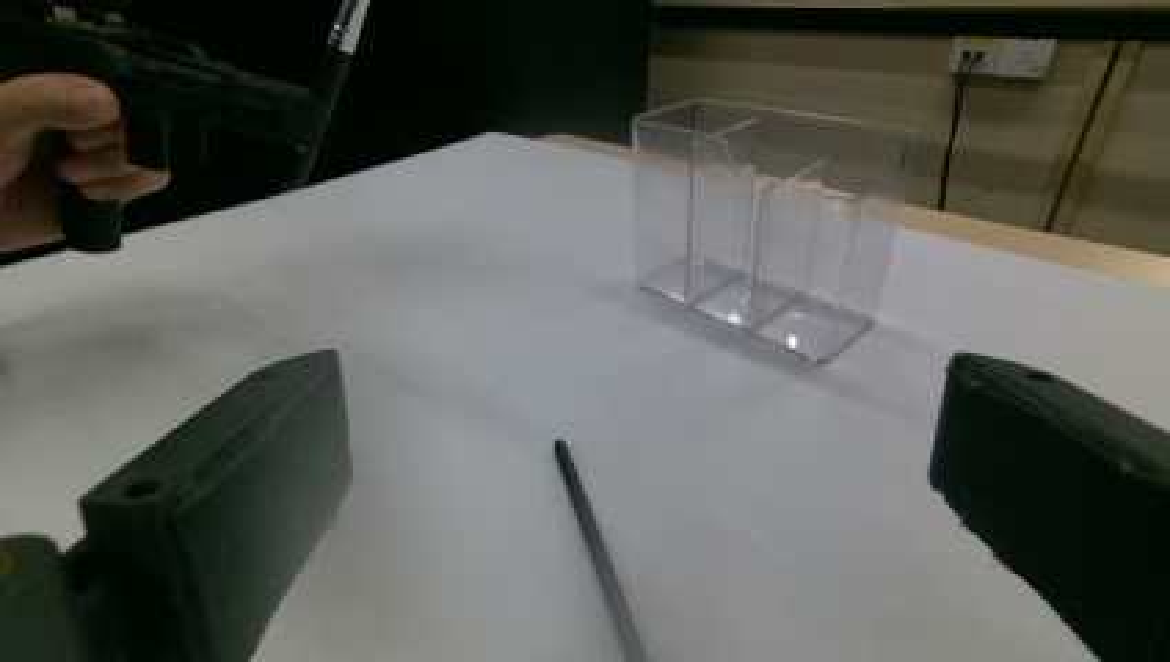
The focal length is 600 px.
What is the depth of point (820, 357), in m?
0.290
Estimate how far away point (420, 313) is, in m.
0.355
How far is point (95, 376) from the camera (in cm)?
31.8
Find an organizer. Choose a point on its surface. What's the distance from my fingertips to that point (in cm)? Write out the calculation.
Where the fingertips would meet: at (631, 364), depth ≈ 11.2 cm
Organizer: at (768, 186), depth ≈ 26.8 cm
Forward = object depth - fingertip depth = 26.8 - 11.2 = 15.6 cm
Right of the fingertips ≈ 7.4 cm
Down from the fingertips ≈ -7.1 cm
Straight-line distance = sqrt(forward^2 + right^2 + down^2) = sqrt(15.6^2 + 7.4^2 + (-7.1)^2) = 18.7 cm
